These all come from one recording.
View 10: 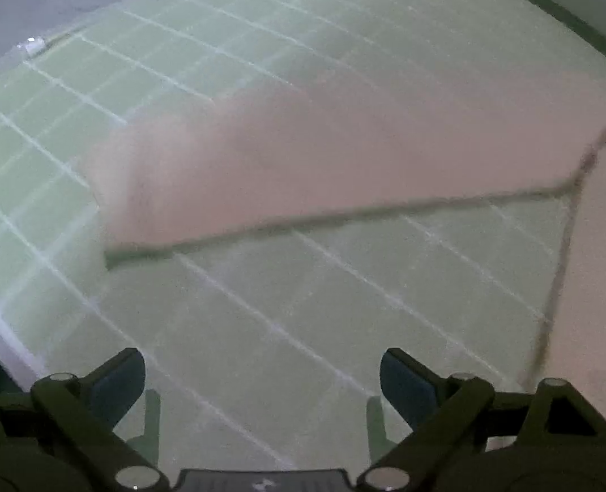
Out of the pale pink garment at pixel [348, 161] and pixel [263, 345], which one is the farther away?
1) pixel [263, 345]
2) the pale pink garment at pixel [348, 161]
2
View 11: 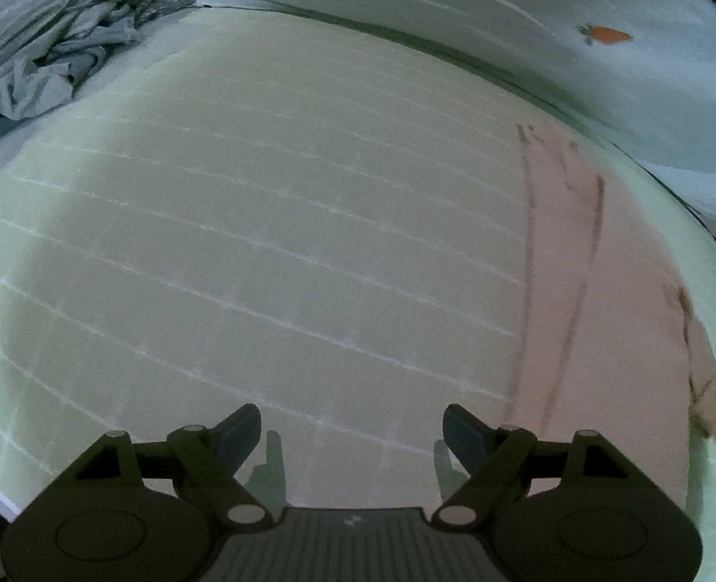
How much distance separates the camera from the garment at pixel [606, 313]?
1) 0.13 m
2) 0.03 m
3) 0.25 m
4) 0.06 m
3
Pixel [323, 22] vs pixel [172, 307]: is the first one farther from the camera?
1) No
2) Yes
2
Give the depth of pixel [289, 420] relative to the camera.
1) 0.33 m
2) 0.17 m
2
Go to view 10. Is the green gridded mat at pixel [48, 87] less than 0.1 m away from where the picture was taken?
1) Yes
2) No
2
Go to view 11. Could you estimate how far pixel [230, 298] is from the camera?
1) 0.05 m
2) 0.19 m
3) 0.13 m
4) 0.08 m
2
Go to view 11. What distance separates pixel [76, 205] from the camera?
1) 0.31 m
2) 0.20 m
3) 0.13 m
2
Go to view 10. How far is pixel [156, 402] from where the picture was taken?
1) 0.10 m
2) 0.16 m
2
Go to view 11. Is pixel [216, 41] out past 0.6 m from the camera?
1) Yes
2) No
2
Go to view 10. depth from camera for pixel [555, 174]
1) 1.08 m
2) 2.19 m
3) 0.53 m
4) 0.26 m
4
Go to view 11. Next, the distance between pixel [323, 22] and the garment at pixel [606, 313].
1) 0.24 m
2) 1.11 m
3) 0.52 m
3
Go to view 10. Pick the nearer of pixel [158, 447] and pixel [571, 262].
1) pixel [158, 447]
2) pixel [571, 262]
1
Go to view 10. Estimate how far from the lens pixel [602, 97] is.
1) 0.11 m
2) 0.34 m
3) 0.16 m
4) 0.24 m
2
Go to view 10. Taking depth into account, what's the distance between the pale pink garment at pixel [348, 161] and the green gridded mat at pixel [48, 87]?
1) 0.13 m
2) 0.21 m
2
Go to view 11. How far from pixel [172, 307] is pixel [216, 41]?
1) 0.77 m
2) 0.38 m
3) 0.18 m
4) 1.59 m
2
